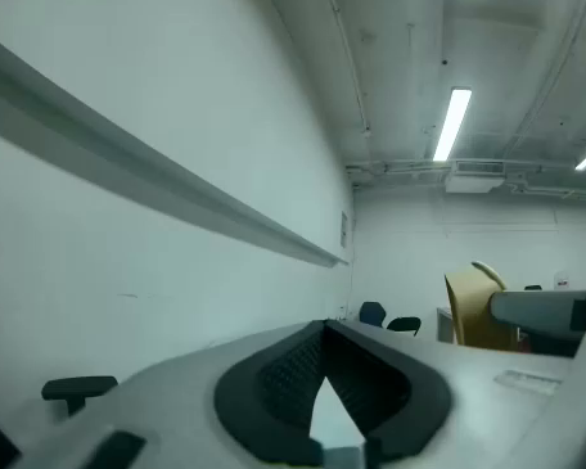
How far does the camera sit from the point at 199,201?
0.928 metres

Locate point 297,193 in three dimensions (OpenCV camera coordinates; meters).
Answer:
(0.033, -0.329, 1.527)

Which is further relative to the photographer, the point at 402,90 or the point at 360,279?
the point at 360,279

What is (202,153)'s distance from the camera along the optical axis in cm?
73.6

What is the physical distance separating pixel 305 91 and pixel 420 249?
3121mm

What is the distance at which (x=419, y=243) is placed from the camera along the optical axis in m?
3.087

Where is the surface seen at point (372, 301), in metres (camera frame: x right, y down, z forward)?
(1.381, 1.201, 3.166)

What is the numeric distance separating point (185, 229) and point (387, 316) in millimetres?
3349

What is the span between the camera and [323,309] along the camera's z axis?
2.580 m

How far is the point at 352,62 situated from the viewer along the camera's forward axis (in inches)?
52.27

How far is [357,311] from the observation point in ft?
10.512

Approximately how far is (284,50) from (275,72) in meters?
0.344

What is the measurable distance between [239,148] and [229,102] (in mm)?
238

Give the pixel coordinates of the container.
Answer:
(473, 302)

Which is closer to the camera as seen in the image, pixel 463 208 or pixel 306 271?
pixel 306 271

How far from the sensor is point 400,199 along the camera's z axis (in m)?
3.405

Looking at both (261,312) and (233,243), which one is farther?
(261,312)

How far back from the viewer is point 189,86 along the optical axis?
0.627m
